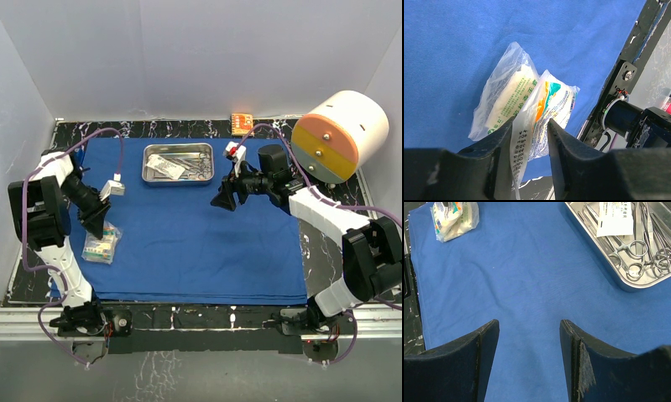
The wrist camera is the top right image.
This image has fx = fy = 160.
Input: Taking the green-printed packet @ (506, 102) as the closer one, how much farther is pixel (645, 129)? Answer in mm. Just the number.
Output: 88
Input: How far back from pixel (440, 145) is pixel (614, 115) along the optical axis? Answer in mm. Just the number.
Output: 143
Input: Tell me the distance between the camera and the orange-printed packet @ (552, 106). Answer in mm. Just the number.
Output: 149
Input: Distance of pixel (605, 120) from the lens? Answer in mm. Just the number.
Output: 311
Input: The green-printed packet @ (506, 102) from pixel (645, 129), distance? Answer in mm. Just the number.
Output: 213
